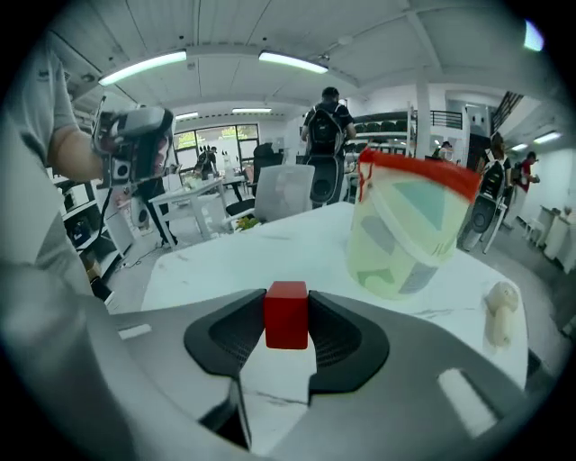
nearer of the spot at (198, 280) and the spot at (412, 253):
spot at (412, 253)
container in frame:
True.
